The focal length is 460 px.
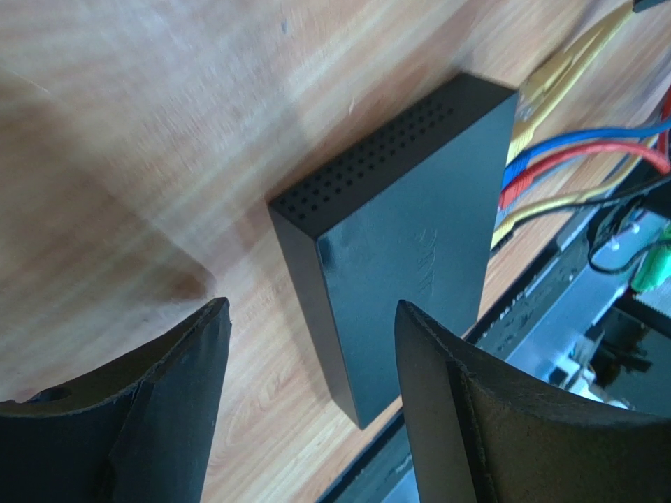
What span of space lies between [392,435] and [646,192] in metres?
0.355

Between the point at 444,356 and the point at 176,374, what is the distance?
0.056 metres

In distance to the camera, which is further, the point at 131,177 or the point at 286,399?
the point at 286,399

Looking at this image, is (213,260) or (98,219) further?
(213,260)

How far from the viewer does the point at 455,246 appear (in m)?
0.203

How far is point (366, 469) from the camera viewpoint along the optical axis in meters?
0.388

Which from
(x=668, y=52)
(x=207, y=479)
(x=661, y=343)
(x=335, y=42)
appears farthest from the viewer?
(x=661, y=343)

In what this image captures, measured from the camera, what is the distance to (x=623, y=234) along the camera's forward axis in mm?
566

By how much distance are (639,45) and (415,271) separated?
242 mm

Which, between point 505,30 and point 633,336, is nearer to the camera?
point 505,30

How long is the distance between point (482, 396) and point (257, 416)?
0.533 feet

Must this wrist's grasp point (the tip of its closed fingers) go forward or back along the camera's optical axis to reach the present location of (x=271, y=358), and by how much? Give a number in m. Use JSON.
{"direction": "forward", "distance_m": 0.049}

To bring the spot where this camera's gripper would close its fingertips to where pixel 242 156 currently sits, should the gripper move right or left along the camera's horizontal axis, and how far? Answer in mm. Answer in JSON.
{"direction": "left", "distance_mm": 19}

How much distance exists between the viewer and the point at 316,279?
15.4 cm

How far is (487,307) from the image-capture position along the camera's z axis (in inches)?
14.86

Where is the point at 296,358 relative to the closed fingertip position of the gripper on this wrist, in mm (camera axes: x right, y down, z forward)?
(-11, 30, 63)

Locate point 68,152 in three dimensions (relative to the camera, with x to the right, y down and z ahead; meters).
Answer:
(-0.059, -0.022, 0.097)

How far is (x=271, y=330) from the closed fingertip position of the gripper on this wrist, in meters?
0.044

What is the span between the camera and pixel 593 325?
0.896 meters

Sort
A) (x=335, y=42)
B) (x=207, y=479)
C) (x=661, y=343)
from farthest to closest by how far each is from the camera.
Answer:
(x=661, y=343) > (x=207, y=479) > (x=335, y=42)

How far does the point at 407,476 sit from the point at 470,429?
0.465m

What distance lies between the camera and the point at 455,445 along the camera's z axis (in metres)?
0.087

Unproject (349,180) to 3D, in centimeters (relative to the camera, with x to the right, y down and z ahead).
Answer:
(0.4, -2.3, 14.9)

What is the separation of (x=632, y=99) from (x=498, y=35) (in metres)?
0.231

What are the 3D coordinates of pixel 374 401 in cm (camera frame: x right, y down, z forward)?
(2.0, 7.8, 23.6)

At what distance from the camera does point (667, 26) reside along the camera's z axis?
12.44 inches

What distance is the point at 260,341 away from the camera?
0.185 m
